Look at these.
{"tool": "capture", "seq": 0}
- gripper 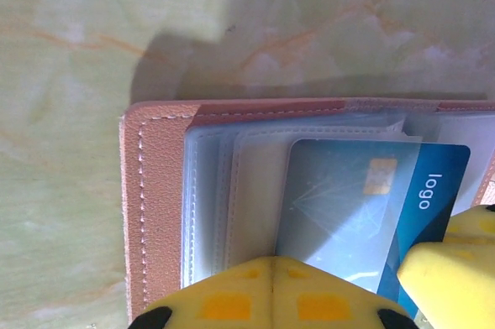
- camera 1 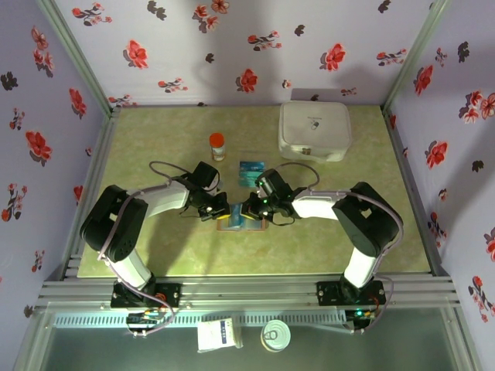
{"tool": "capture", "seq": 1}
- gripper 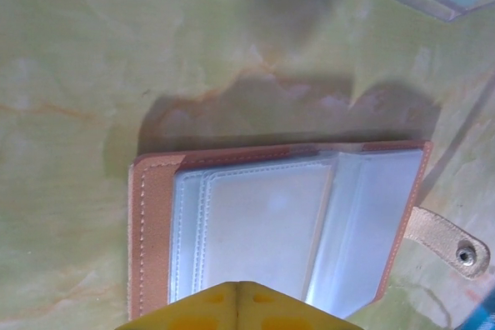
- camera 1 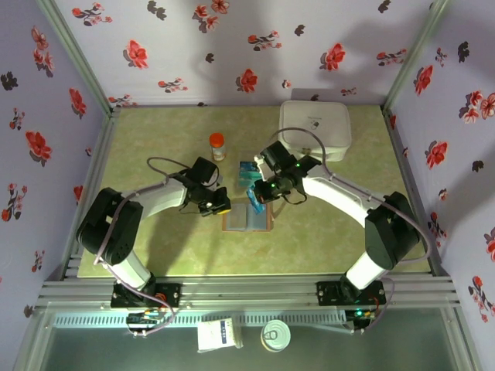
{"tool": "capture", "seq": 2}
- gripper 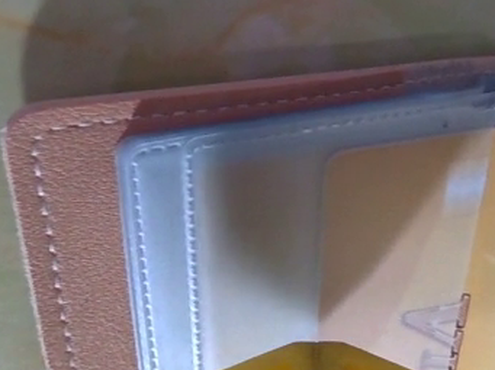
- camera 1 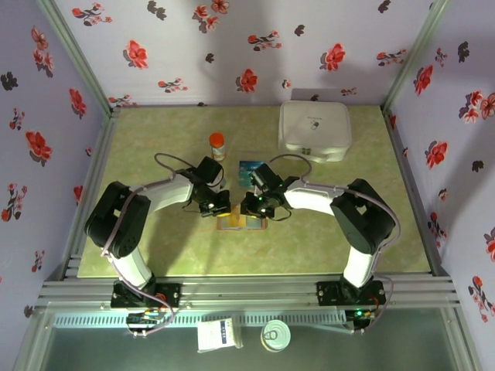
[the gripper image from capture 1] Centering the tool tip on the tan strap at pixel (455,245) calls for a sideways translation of 12 centimetres right.
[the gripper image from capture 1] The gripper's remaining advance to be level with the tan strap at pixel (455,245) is 7 centimetres.
